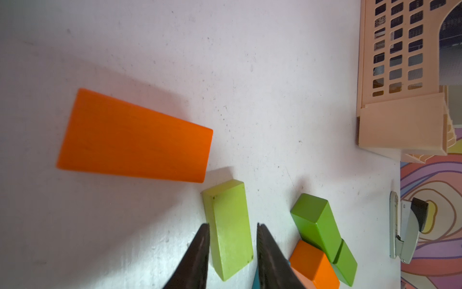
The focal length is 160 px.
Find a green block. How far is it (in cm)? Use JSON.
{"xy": [311, 212], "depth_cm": 16.8}
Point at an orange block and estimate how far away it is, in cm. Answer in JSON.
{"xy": [122, 139], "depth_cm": 6.9}
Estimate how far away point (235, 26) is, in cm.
13.8
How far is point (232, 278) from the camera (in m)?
0.138
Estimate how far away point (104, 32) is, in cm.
8.8
